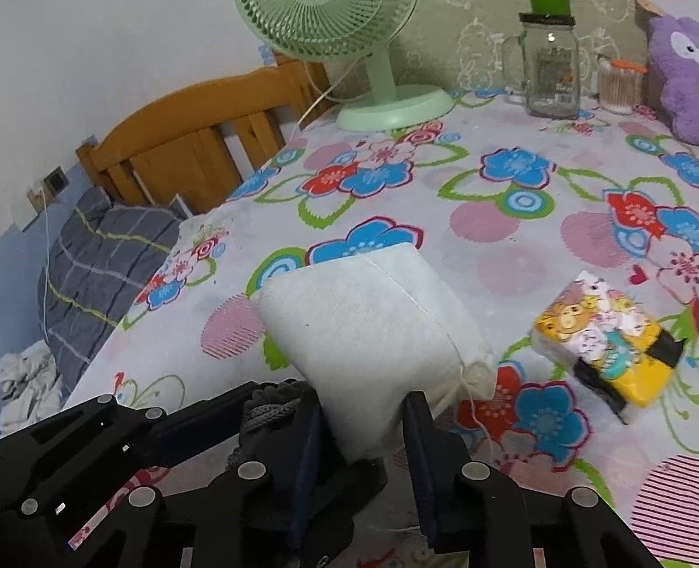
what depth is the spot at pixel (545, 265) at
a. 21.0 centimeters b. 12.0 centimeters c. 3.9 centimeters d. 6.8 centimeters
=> a. 21.0 centimeters
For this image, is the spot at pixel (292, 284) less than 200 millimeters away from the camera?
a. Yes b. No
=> a. Yes
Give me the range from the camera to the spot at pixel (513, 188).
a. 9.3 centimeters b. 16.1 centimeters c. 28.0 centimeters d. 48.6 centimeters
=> c. 28.0 centimeters
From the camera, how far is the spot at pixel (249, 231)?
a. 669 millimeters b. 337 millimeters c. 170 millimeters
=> b. 337 millimeters
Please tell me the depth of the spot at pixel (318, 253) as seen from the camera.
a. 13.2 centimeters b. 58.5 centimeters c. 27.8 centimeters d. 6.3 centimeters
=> c. 27.8 centimeters
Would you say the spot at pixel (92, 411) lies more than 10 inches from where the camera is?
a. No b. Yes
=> a. No
